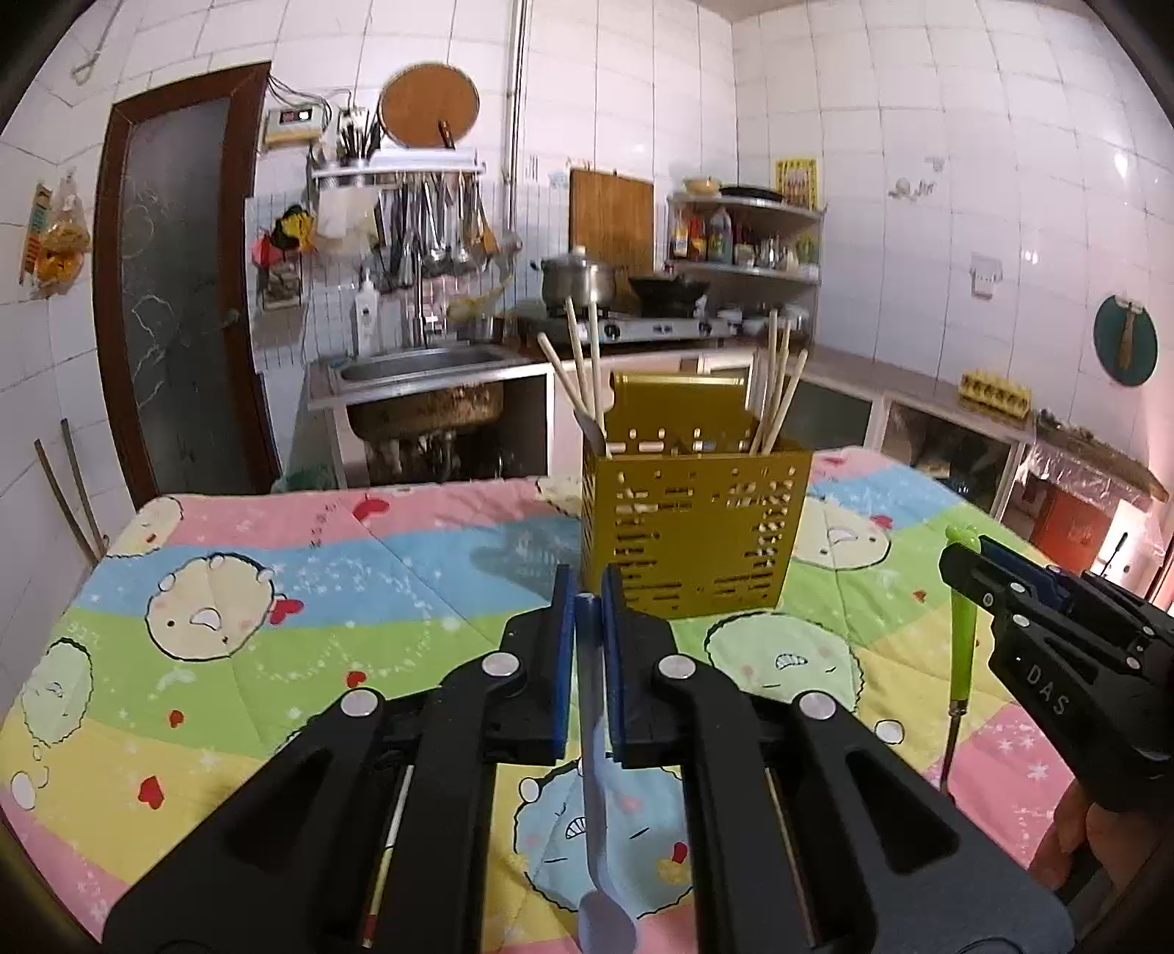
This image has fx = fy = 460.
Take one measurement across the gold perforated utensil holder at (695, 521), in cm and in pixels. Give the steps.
Actual size ~ 18.1 cm
Opposite edges: (691, 616), (701, 375)
Size in the image = sqrt((701 - 691)**2 + (616 - 375)**2) = 241 px
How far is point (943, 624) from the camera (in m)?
0.272
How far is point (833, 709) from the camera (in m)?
0.059
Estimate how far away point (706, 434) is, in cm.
34.8
